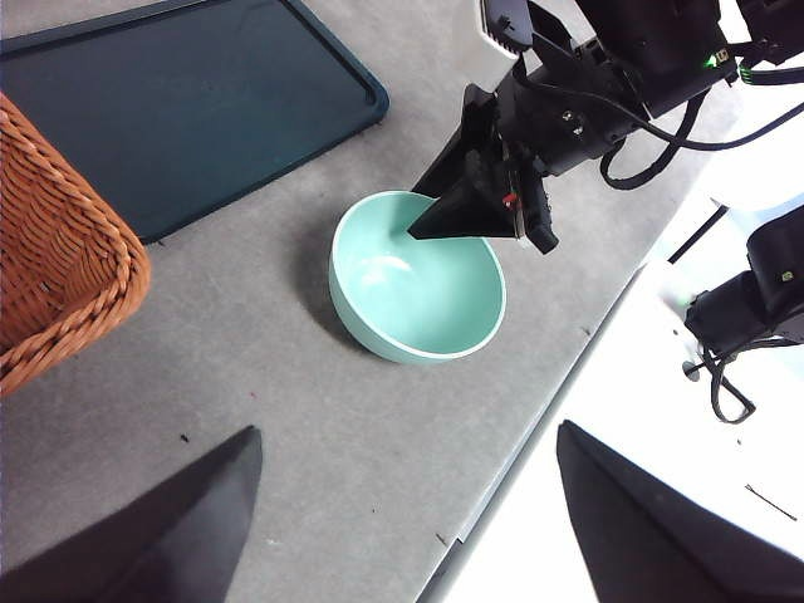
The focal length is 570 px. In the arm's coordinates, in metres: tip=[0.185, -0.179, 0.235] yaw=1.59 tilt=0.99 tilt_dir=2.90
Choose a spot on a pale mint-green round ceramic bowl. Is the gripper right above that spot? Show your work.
Pale mint-green round ceramic bowl: at (422, 302)
Where the gripper would land: (262, 581)
Error right in the image: about 0.084 m
Error up in the image: about 0.179 m
Image right, in the arm's axes = (cos(yaw), sin(yaw)) = (cos(1.59), sin(1.59)) = (-0.019, 1.000)
Image up, in the arm's axes = (-sin(yaw), cos(yaw)) = (-1.000, -0.019)
Move = error right * image right + error up * image up = 0.084 * (-0.019, 1.000) + 0.179 * (-1.000, -0.019) = (-0.181, 0.081) m
Target = tip + move = (0.185, -0.179) + (-0.181, 0.081) = (0.004, -0.098) m
Distance to move = sqrt((-0.181)^2 + 0.081^2) = 0.198 m
Lined up (within 0.02 m)? 0.198 >= 0.02, so no
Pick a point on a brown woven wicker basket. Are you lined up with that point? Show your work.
Brown woven wicker basket: at (73, 264)
Where the gripper would land: (262, 581)
Error right in the image: about -0.119 m
Error up in the image: about 0.132 m
Image right, in the arm's axes = (cos(yaw), sin(yaw)) = (cos(1.59), sin(1.59)) = (-0.019, 1.000)
Image up, in the arm's axes = (-sin(yaw), cos(yaw)) = (-1.000, -0.019)
Move = error right * image right + error up * image up = -0.119 * (-0.019, 1.000) + 0.132 * (-1.000, -0.019) = (-0.130, -0.122) m
Target = tip + move = (0.185, -0.179) + (-0.130, -0.122) = (0.055, -0.301) m
Distance to move = sqrt((-0.130)^2 + (-0.122)^2) = 0.178 m
Lined up (within 0.02 m)? 0.178 >= 0.02, so no
